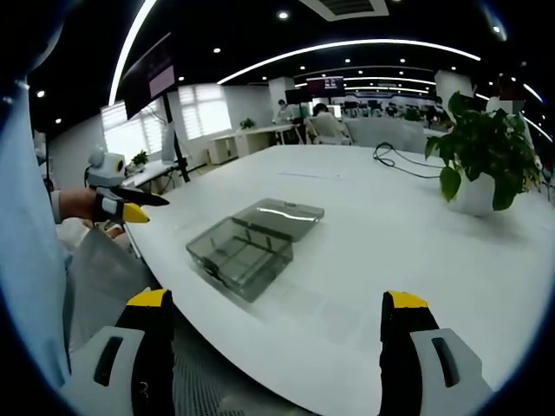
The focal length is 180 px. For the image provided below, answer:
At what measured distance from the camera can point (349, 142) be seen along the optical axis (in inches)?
71.85

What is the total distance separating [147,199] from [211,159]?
4.971 meters

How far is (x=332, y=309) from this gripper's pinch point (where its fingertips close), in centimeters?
12.2

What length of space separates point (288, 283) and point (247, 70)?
18.130 feet

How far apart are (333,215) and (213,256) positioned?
27.0 cm

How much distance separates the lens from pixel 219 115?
185.42 inches

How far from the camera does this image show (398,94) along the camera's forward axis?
4086 mm

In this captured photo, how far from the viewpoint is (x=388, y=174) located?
0.566 metres

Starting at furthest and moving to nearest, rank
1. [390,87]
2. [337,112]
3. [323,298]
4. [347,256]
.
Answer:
[390,87] → [337,112] → [347,256] → [323,298]

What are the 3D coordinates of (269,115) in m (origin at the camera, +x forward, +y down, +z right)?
(5.800, -3.361, -0.306)

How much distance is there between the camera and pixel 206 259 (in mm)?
262

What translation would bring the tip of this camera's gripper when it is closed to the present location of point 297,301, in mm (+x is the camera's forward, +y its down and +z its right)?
(103, 60, 23)

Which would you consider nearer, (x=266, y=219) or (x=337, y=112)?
(x=266, y=219)

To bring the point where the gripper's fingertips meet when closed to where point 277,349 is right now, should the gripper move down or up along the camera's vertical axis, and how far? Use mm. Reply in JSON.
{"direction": "down", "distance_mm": 98}

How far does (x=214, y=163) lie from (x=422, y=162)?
15.720ft

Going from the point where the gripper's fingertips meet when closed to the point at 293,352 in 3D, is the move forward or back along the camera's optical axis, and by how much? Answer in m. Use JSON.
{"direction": "forward", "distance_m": 0.038}

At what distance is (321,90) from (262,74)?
11.507 ft

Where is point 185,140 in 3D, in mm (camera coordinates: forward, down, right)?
(4182, -1889, -2469)

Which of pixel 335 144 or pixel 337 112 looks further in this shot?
pixel 337 112

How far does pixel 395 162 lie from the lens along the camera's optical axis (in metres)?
0.679

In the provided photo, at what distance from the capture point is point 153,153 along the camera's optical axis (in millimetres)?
3649

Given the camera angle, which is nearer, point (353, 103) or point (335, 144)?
point (335, 144)

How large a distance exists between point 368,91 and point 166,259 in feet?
22.407

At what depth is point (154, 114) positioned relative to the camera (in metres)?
3.308

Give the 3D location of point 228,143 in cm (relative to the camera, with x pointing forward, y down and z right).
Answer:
(454.6, -182.6, -132.1)

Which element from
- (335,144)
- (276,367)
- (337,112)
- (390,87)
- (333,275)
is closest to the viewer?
(276,367)

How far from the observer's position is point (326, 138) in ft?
6.756
